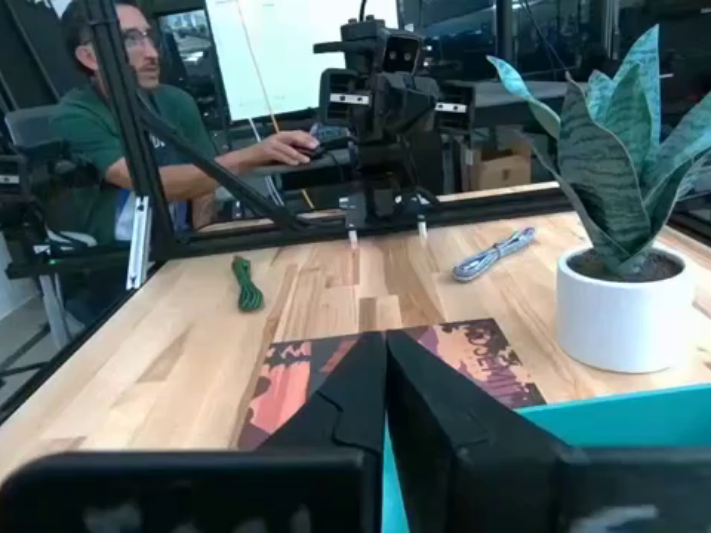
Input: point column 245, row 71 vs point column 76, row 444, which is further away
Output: point column 245, row 71
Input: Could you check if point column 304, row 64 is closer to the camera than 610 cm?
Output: Yes
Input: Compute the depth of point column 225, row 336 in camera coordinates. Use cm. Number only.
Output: 50.7
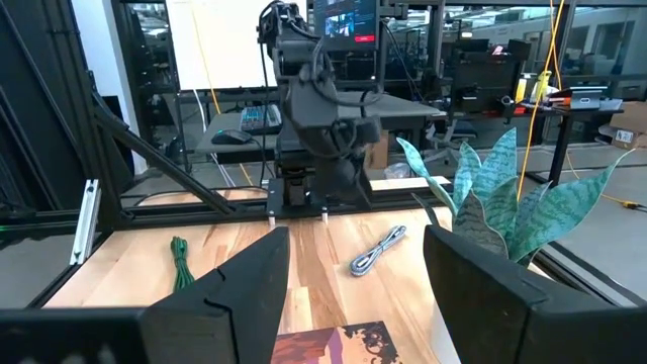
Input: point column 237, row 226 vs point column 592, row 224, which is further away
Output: point column 592, row 224
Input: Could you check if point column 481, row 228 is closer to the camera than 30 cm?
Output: Yes
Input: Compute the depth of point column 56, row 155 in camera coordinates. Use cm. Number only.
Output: 237.5
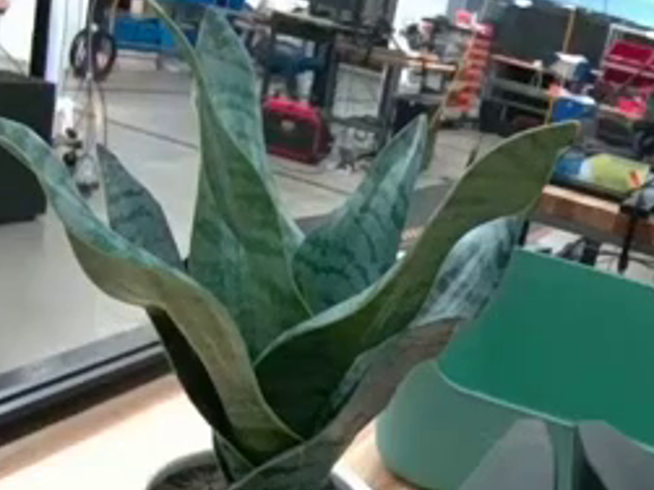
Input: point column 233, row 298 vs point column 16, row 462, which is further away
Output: point column 16, row 462
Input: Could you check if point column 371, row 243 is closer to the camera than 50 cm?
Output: Yes
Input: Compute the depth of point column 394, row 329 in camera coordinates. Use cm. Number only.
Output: 27.7
